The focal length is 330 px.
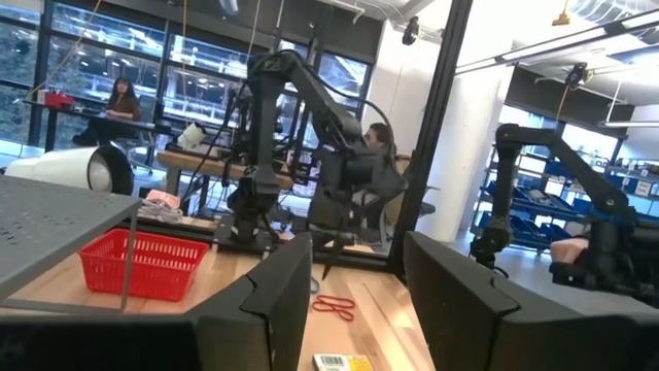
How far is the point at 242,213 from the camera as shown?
2.334ft

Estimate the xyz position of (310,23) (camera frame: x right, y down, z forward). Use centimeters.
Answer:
(-25.5, -198.6, 398.6)

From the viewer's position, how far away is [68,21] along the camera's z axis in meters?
3.468

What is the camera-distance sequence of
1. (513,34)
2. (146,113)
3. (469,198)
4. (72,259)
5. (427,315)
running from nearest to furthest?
(427,315) → (72,259) → (513,34) → (146,113) → (469,198)

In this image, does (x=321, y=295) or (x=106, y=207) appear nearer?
(x=106, y=207)

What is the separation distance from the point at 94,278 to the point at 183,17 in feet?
12.864

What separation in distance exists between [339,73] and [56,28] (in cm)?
308.3

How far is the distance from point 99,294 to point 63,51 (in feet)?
13.974

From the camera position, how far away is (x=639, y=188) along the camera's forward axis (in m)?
4.286

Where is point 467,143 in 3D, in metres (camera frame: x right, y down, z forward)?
(1.592, -0.525, 3.886)

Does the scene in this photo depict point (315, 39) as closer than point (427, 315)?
No

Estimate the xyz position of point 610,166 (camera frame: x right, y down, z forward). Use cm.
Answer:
(370.3, -29.6, 438.6)

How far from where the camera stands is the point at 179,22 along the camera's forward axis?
3594 millimetres

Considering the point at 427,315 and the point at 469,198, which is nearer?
the point at 427,315

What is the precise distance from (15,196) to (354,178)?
0.400m

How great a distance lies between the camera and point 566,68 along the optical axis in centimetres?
396.4

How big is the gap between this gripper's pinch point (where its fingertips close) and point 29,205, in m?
0.347

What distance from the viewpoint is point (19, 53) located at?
3.441 meters

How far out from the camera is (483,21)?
3422 millimetres

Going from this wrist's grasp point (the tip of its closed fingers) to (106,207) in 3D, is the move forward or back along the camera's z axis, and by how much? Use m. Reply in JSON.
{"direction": "forward", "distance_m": 0.238}

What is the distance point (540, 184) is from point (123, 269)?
5612 mm

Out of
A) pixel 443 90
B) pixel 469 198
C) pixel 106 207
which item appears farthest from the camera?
pixel 469 198

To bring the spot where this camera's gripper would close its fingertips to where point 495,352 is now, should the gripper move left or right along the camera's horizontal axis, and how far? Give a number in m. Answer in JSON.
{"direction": "right", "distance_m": 0.019}

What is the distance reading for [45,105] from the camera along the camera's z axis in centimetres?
346.4

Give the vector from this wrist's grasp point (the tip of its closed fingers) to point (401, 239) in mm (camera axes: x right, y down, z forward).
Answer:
(153, 100, 674)

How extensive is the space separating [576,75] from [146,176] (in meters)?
5.111

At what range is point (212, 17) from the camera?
3.644m
